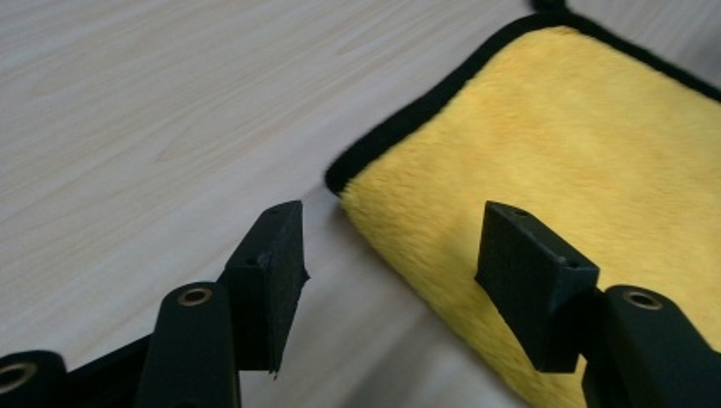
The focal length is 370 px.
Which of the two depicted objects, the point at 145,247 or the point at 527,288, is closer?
the point at 527,288

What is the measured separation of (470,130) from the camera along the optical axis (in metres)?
0.15

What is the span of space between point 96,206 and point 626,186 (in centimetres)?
20.2

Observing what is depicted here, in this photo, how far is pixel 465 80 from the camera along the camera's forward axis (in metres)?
0.16

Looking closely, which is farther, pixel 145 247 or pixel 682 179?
pixel 682 179

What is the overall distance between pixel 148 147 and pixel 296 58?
0.08 m

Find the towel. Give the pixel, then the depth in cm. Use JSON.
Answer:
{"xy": [551, 143], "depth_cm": 15.2}

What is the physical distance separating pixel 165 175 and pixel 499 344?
0.431 ft

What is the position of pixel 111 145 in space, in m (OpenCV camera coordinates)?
(-0.100, -0.024, 0.148)

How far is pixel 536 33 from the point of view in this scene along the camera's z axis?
0.617 ft

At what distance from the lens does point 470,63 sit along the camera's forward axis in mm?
171

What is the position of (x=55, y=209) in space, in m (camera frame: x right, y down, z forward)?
(-0.109, 0.002, 0.131)

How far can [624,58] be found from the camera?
0.18 m

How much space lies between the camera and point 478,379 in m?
0.11

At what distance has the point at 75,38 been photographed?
18.3 cm

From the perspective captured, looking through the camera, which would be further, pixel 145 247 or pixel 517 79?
pixel 517 79

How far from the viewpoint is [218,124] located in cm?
15.7

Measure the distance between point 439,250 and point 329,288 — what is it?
0.125 feet
